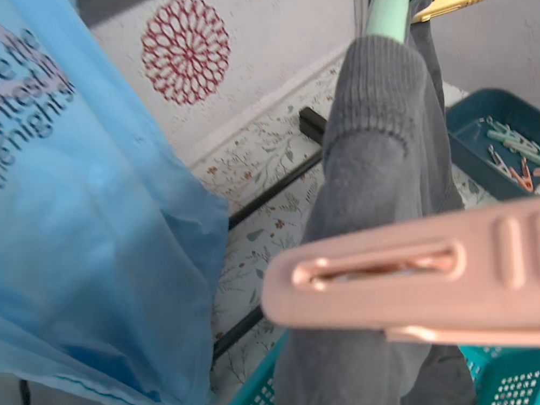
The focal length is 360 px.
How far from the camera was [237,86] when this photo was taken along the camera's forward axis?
76.2 cm

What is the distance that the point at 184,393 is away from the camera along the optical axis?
408 mm

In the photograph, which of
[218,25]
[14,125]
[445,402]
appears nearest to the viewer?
[14,125]

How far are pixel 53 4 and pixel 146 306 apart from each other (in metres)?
0.264

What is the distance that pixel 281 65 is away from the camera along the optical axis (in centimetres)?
80.3

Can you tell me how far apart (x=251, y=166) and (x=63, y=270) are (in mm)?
421

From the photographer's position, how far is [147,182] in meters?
0.465

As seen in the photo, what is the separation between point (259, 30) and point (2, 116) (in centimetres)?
52.1

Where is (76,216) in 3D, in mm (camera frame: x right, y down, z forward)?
(-164, 13, 359)

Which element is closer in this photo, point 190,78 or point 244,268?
point 244,268

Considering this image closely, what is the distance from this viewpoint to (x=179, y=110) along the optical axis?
0.712 m

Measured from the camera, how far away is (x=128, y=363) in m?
0.379

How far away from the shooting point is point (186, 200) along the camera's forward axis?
53.5 cm

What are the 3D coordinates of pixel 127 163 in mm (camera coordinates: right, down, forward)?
(-141, -36, 415)

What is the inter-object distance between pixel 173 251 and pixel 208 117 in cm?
35.4

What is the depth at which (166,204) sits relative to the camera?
0.500 meters

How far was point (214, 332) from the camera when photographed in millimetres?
534

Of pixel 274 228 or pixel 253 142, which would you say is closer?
pixel 274 228

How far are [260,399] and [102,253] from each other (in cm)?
21.0

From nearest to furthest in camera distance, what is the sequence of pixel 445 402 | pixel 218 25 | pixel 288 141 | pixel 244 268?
1. pixel 445 402
2. pixel 244 268
3. pixel 218 25
4. pixel 288 141

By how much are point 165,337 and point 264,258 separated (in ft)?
0.694

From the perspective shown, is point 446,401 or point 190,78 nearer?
point 446,401

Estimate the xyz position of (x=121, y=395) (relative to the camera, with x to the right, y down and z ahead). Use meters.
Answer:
(-0.122, 0.155, 0.330)
